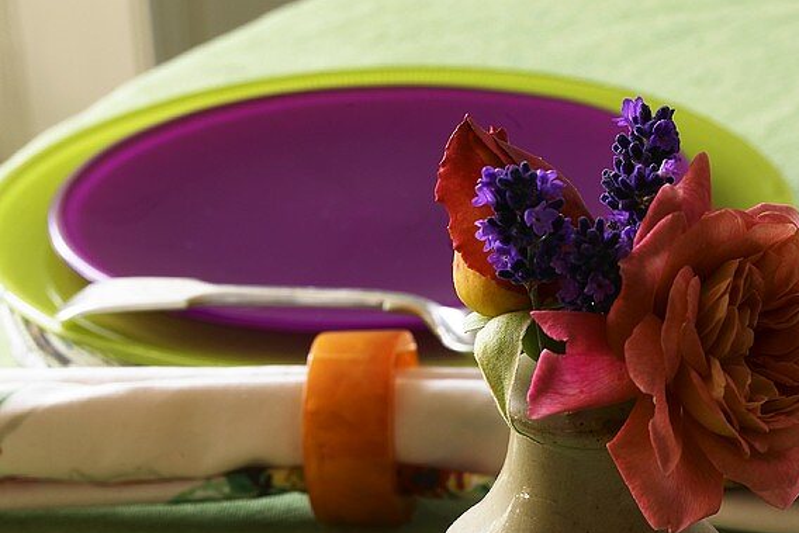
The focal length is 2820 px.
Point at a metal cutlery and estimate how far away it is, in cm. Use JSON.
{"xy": [256, 297], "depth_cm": 95.1}
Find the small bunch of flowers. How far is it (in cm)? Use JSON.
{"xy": [650, 312], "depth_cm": 60.7}
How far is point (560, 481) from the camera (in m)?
0.656
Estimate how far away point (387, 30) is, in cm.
133.7
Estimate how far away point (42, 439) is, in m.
0.908
